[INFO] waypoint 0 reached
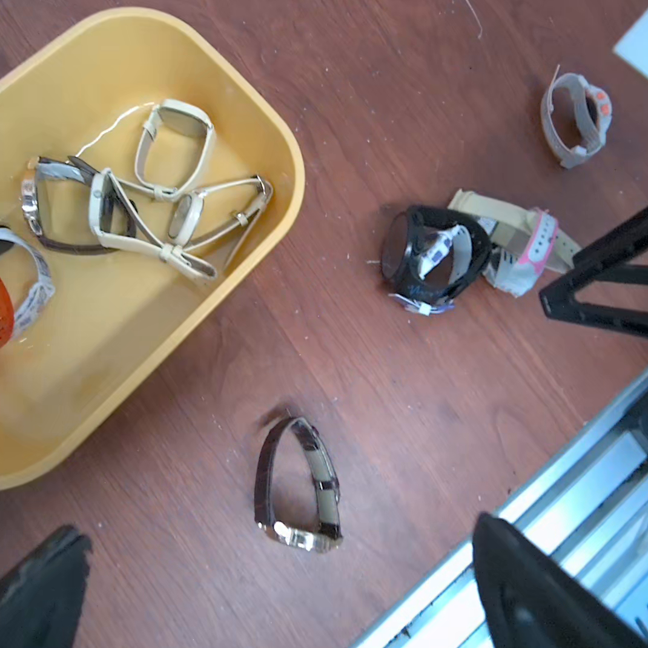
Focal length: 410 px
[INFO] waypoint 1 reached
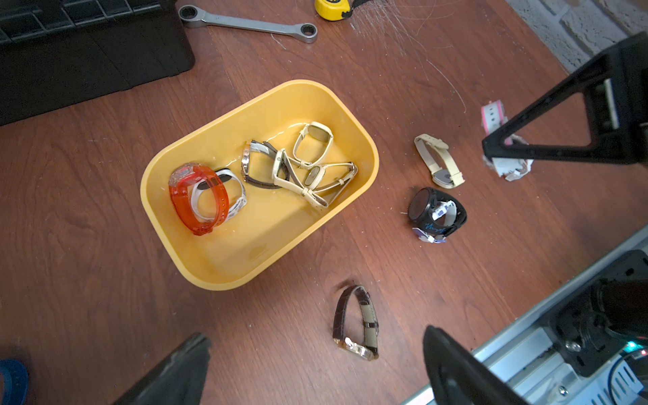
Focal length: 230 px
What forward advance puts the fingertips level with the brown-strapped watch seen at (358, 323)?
around 12.2 cm
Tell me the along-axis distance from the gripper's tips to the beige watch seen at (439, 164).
around 27.1 cm
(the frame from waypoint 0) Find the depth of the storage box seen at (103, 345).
around 26.4 cm
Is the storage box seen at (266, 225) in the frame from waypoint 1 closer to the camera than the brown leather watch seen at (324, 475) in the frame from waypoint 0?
no
